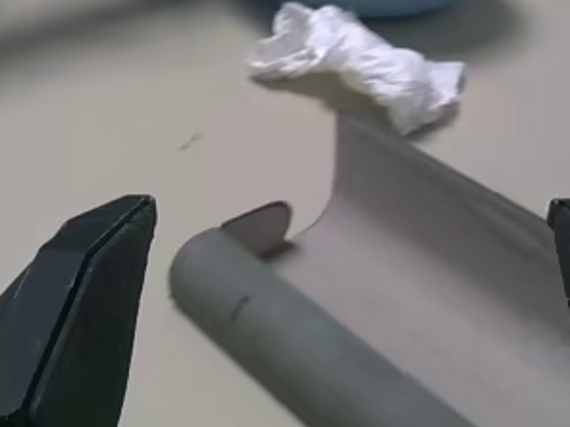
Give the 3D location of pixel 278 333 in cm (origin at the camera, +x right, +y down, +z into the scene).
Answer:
(-0.2, 3.7, 23.8)

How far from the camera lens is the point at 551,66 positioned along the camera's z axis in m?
0.45

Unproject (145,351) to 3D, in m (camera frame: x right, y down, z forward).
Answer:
(-0.045, 0.044, 0.251)

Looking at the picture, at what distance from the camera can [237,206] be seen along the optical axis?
0.32 meters

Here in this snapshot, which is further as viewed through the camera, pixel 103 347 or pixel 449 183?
pixel 449 183

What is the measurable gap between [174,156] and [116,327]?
23.8cm

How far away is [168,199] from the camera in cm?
31.7

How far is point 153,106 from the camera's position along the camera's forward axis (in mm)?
375

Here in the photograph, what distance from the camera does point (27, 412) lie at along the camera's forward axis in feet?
0.26

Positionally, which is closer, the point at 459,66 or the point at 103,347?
the point at 103,347

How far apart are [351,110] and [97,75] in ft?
0.44

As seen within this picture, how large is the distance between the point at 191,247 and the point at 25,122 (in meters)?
0.14

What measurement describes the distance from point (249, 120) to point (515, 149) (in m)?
0.13

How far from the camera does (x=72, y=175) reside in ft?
1.06

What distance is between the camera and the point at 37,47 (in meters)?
0.41

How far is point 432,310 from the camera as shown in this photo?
276 mm

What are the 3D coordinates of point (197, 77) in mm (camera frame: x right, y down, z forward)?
(-47, -73, 403)

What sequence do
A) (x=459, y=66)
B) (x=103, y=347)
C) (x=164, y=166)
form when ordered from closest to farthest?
(x=103, y=347) → (x=164, y=166) → (x=459, y=66)

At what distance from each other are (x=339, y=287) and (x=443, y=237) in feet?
0.14

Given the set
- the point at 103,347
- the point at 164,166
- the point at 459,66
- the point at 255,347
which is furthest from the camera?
the point at 459,66

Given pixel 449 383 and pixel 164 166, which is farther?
pixel 164 166

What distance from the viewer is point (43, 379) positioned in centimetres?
8.2

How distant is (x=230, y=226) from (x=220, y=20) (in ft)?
0.76
